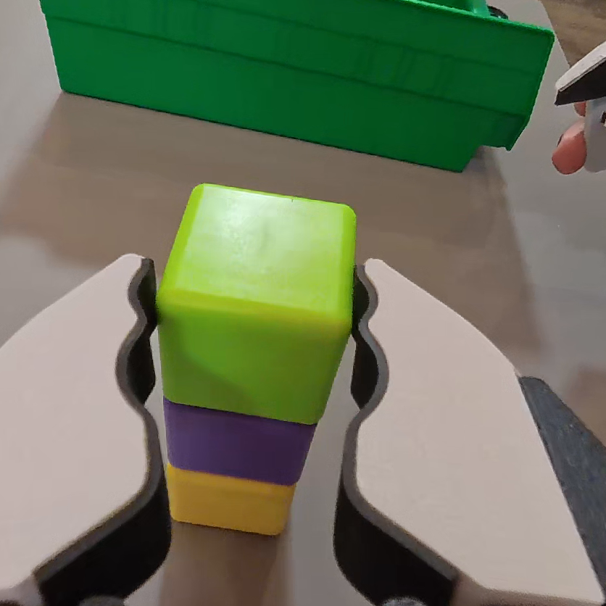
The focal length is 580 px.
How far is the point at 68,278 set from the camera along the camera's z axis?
0.271 metres

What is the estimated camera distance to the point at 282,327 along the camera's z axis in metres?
0.122

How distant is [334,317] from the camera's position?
0.121 meters

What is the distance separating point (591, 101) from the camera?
0.249 metres

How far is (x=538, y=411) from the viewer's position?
0.286ft

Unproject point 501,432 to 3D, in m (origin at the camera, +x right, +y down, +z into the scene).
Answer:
(0.027, 0.018, 0.083)

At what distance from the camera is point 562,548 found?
0.225ft

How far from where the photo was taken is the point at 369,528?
2.77 inches

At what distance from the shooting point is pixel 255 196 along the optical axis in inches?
5.65

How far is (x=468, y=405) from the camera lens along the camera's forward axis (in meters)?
0.088
